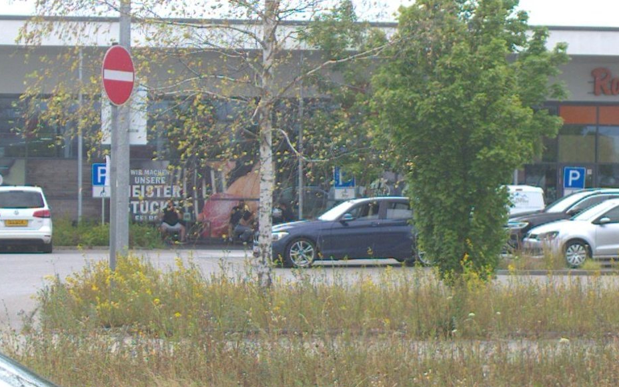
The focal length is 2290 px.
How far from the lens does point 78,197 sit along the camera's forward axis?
69.3m

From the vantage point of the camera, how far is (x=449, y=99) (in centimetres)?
2946

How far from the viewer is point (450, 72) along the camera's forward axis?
1174 inches

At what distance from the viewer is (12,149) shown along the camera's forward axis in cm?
6884

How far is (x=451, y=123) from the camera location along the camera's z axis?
28.9 metres

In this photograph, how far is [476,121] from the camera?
94.8ft

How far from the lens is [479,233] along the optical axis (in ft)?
97.4

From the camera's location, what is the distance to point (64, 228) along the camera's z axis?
2265 inches

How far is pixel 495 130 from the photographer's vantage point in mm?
28943
